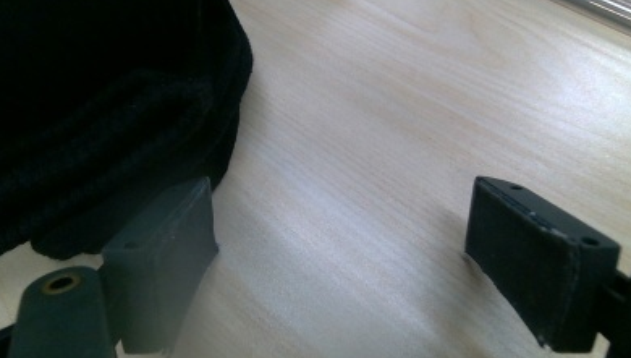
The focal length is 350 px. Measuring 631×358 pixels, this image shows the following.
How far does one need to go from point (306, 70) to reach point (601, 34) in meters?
0.125

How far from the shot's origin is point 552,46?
0.145m

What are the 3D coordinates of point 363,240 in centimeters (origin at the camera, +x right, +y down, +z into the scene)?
(1.4, 1.9, 10.7)

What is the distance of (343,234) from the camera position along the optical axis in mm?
107

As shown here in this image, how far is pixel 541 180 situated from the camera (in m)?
0.117

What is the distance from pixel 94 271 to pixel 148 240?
10mm

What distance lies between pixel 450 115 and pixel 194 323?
0.355ft

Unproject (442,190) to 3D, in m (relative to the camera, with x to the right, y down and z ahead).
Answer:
(0.041, 0.004, 0.115)

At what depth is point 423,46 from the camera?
0.471ft

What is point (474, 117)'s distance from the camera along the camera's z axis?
128 millimetres

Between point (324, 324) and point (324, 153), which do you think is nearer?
point (324, 324)

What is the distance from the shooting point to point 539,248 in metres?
0.070

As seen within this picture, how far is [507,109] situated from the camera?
130mm

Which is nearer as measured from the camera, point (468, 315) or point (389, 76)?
point (468, 315)

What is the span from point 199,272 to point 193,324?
0.060ft

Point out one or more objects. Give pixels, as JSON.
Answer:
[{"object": "cloth", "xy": [89, 104]}]

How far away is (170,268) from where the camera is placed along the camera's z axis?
0.218 ft

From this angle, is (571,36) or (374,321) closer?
(374,321)
